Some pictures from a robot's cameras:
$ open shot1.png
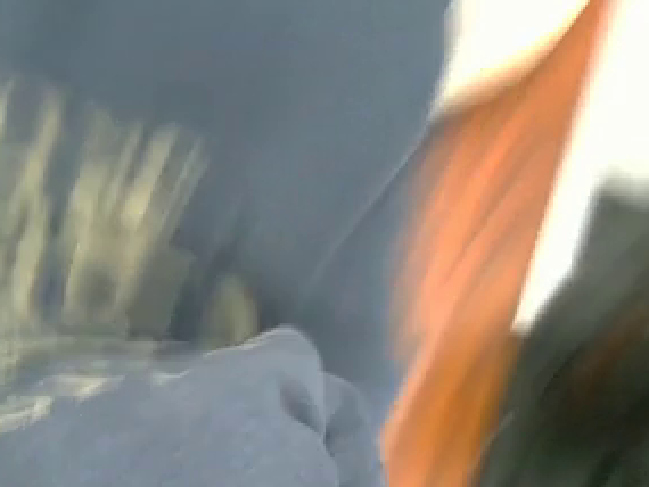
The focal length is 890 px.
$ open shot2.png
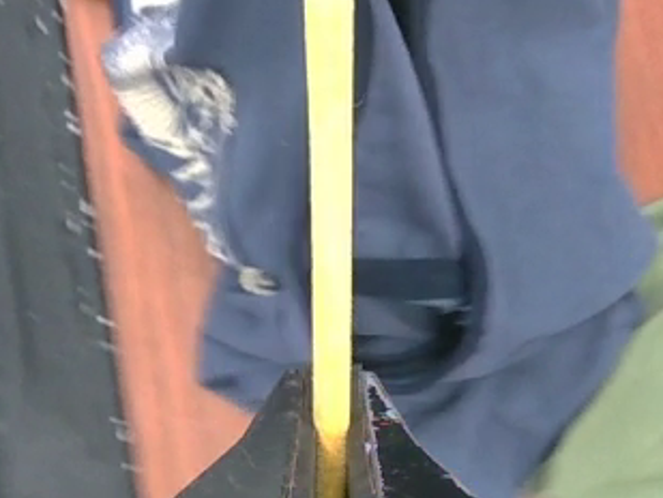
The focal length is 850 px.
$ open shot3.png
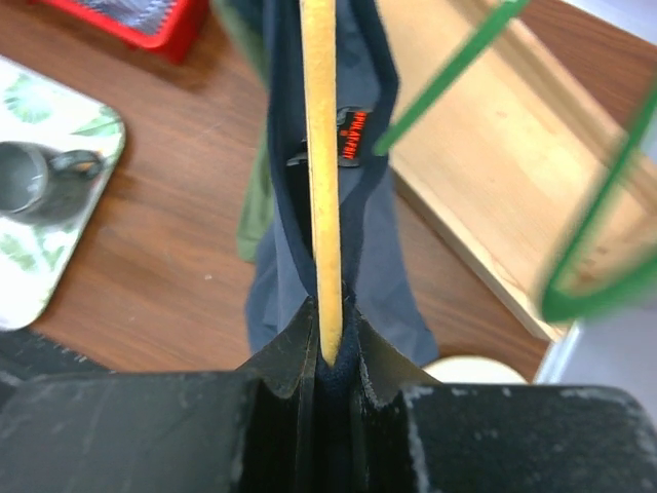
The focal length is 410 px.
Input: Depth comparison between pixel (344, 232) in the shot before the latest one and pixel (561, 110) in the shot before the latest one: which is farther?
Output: The more distant is pixel (561, 110) in the shot before the latest one.
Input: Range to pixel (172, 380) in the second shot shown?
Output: Maybe 41.6 cm.
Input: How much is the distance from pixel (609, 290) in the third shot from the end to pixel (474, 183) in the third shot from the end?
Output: Just about 6.7 cm.
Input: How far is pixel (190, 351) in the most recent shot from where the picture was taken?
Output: About 51.8 cm from the camera.
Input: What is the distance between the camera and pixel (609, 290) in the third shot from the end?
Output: Pixel (609, 290) in the third shot from the end sits about 36.3 cm away.
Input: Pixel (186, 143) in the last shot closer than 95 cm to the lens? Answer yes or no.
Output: Yes
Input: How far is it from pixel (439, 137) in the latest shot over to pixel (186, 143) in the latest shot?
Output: 33.2 cm or so.
